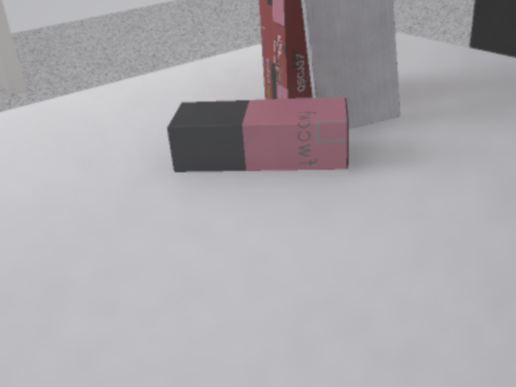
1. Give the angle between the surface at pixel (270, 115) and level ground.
0°.
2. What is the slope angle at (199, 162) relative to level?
90°.
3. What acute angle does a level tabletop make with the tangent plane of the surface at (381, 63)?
78°.
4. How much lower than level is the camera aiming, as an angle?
29°.
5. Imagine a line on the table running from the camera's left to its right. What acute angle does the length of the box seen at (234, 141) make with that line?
5°.
